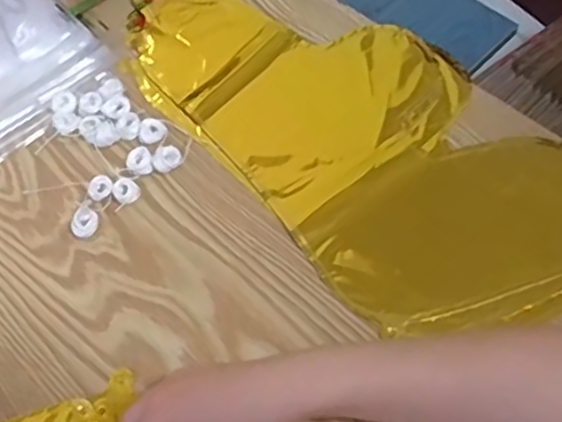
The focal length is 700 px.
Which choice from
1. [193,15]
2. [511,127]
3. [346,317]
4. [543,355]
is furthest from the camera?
[193,15]

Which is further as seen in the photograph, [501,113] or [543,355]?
[501,113]

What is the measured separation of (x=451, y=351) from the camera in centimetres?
39.7

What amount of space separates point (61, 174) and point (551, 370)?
383 mm

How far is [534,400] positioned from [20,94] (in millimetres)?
467

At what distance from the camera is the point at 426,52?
60.3 cm

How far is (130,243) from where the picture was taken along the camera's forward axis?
52.1 cm

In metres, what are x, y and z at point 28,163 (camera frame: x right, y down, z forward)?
(-0.204, -0.038, 0.558)

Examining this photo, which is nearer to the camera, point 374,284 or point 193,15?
point 374,284

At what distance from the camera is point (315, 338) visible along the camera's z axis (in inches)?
18.74

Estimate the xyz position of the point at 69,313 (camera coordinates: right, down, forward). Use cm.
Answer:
(-15.1, 7.3, 49.3)

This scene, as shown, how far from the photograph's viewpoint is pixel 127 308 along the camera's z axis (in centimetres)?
49.3

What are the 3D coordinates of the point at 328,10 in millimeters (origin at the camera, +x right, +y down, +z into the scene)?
(43, -183, 632)

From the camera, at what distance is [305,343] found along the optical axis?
1.559 feet

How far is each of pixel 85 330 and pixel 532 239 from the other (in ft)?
1.07

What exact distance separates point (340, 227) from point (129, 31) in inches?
10.92

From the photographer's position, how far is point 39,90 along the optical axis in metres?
0.59

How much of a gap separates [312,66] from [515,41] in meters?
0.73

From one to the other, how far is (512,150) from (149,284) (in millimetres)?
293

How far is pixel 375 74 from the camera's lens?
0.59m

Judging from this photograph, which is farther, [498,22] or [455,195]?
[498,22]

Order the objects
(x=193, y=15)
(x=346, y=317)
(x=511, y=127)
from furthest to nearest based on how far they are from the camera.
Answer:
(x=193, y=15) → (x=511, y=127) → (x=346, y=317)

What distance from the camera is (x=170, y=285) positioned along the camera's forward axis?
0.50 metres
